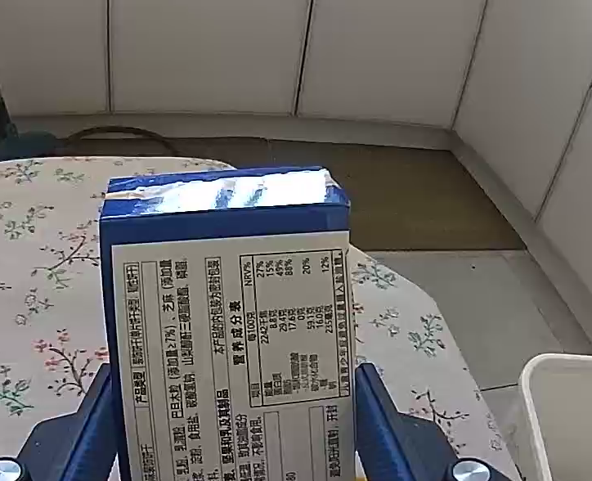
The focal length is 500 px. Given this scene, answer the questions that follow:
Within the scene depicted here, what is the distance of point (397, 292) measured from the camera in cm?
43.3

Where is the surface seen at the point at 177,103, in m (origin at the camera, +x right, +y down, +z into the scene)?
(-0.247, -0.293, 1.028)

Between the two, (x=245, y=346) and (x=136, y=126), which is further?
(x=136, y=126)

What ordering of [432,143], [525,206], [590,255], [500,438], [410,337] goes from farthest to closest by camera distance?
[432,143] → [525,206] → [590,255] → [410,337] → [500,438]

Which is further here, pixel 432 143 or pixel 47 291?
pixel 432 143

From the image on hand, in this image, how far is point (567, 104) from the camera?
801 mm

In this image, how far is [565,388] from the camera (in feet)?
1.304

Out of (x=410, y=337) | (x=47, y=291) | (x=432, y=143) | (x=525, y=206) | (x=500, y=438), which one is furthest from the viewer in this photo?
(x=432, y=143)

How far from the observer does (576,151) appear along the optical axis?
2.581 feet

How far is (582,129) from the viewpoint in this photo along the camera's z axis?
76.9cm

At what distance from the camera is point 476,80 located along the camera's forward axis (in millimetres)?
1086

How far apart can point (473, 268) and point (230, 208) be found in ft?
2.892

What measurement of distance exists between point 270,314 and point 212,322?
0.040 ft

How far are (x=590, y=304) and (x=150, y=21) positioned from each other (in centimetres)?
98.2

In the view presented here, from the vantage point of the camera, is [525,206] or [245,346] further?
[525,206]

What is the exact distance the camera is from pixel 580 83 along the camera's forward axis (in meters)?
0.758

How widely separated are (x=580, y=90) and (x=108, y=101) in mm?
927

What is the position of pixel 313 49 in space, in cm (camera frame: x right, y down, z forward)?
(4.3, -40.1, 101.1)

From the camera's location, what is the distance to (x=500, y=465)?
0.999 ft

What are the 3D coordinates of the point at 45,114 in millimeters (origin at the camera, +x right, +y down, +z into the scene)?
(-531, -275, 965)

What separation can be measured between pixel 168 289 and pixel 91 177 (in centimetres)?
41.6

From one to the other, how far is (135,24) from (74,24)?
0.124m

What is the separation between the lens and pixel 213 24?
36.65 inches
